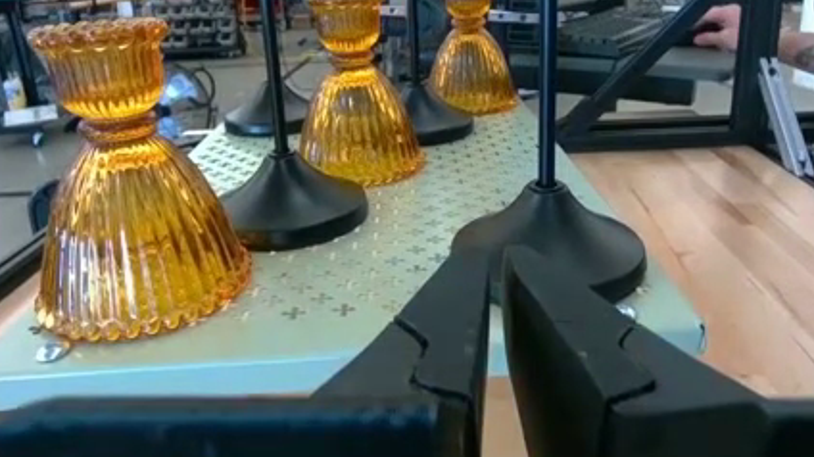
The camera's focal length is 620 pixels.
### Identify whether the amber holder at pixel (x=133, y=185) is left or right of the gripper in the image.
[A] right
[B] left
[B] left

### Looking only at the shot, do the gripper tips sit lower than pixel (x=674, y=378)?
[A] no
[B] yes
[A] no

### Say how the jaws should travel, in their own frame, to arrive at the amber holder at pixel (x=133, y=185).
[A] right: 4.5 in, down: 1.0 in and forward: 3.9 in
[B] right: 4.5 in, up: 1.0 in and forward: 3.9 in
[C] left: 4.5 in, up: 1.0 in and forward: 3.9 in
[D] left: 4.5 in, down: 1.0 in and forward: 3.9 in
[D] left: 4.5 in, down: 1.0 in and forward: 3.9 in

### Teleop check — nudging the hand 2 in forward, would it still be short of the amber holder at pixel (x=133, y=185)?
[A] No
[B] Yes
[B] Yes

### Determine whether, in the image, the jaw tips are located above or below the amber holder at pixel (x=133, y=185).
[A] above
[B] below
[B] below

